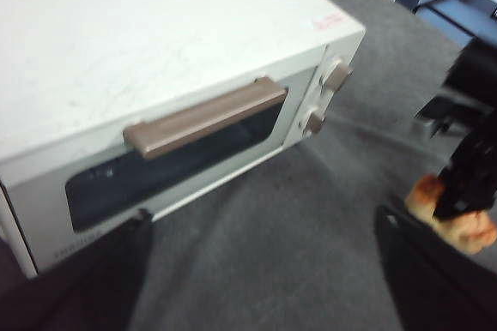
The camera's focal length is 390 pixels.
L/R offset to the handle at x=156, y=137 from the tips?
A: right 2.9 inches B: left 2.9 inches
B
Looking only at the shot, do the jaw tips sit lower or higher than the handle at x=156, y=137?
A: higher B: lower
B
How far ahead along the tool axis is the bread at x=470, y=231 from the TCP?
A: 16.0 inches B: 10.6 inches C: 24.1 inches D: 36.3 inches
B
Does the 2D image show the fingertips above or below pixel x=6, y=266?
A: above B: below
A
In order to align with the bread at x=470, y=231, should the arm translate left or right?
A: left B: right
B
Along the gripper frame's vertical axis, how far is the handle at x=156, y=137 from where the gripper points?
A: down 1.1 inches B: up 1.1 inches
A
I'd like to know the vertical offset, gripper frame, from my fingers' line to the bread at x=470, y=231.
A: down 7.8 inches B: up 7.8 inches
A
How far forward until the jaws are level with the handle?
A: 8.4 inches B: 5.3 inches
B
